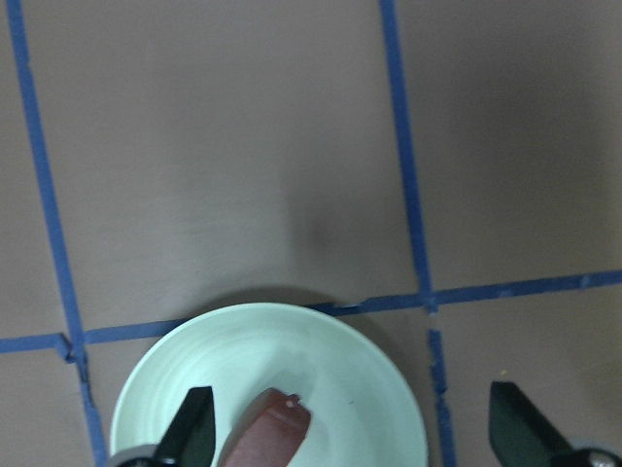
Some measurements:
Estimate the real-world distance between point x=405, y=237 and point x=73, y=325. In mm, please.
223 mm
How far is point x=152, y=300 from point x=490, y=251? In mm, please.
219 mm
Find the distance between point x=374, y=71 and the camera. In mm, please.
273 mm
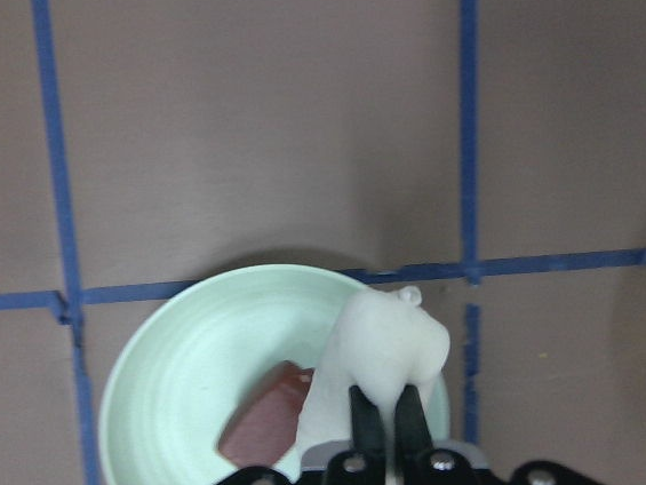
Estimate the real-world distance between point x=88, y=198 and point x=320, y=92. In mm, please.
153 mm
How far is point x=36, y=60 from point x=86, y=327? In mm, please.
160 mm
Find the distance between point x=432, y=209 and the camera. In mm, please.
330 mm
